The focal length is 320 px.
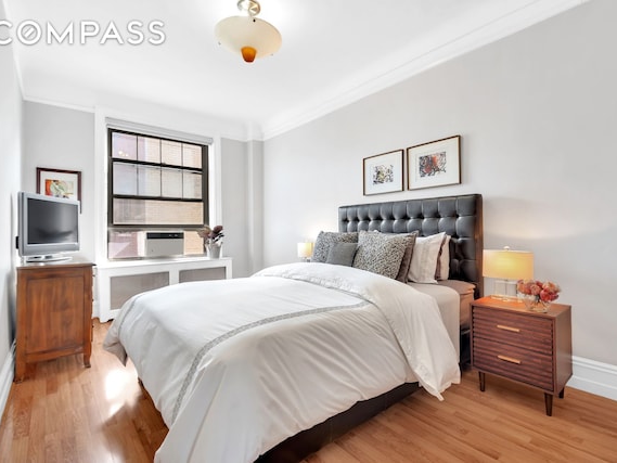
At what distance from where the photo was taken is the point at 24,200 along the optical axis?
2501 mm

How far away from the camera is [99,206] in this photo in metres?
4.00

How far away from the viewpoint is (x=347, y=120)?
3.79 m

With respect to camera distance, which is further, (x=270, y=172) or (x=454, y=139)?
(x=270, y=172)

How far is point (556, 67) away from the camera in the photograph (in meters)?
2.19

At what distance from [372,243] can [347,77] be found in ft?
6.89

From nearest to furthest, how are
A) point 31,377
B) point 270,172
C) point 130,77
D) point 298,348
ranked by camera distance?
point 298,348, point 31,377, point 130,77, point 270,172

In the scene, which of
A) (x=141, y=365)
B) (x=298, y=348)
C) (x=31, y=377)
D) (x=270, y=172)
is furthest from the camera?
(x=270, y=172)

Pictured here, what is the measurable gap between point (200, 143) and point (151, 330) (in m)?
3.80

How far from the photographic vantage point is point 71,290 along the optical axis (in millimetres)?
2559

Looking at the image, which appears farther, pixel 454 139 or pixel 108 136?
pixel 108 136

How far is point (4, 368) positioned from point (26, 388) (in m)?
0.20

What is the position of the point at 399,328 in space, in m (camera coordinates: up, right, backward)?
(-0.54, 0.51, -1.79)

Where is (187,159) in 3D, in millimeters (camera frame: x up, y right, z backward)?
(1077, -1820, -4879)

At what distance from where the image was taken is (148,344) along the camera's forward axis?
1717 mm

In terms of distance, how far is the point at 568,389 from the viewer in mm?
2104

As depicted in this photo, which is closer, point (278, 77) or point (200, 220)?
point (278, 77)

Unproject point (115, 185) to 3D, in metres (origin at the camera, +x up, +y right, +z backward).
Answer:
(0.60, -2.55, -4.31)

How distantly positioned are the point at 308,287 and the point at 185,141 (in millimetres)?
3623

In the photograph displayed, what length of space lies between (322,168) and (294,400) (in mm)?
3212

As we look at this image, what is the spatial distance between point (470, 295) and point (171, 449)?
7.01 feet

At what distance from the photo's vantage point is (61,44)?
3.04 m

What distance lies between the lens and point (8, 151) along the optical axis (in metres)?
2.49
